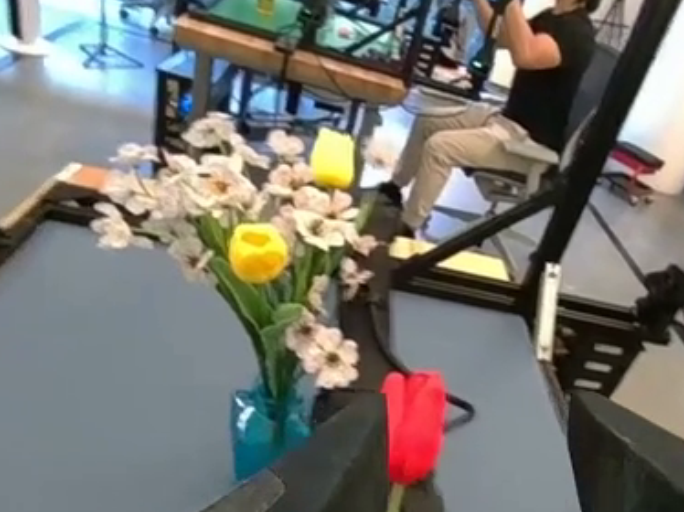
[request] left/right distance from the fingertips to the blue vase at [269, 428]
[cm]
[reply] The sideways correction needed to align the end effector with the blue vase at [269, 428] is 14.6 cm to the left.
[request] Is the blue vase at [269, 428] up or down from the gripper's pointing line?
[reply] For pointing at the blue vase at [269, 428], the required vertical shift in gripper coordinates is down.
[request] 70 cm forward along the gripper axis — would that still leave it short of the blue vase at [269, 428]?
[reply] nope
